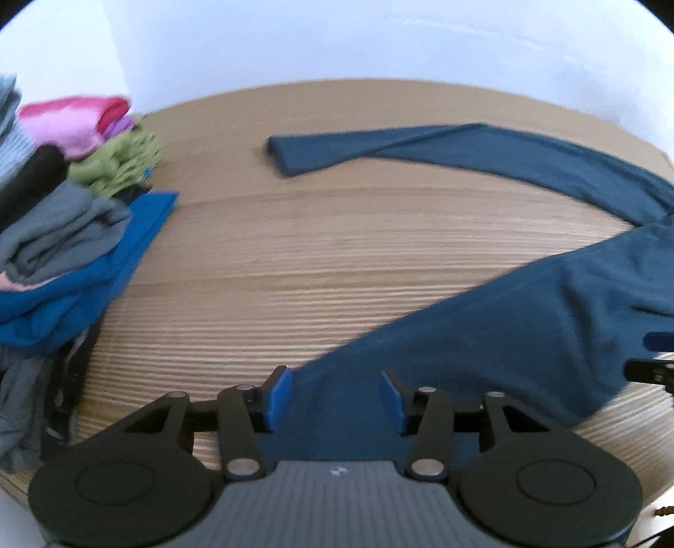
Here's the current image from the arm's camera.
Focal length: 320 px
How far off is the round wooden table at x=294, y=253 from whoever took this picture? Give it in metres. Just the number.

0.313

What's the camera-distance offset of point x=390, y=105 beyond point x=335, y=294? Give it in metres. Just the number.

0.235

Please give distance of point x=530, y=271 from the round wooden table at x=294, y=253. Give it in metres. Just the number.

0.245

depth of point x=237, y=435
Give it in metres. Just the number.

0.071

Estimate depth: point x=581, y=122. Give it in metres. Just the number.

0.564

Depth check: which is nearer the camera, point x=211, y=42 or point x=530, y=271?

point x=530, y=271

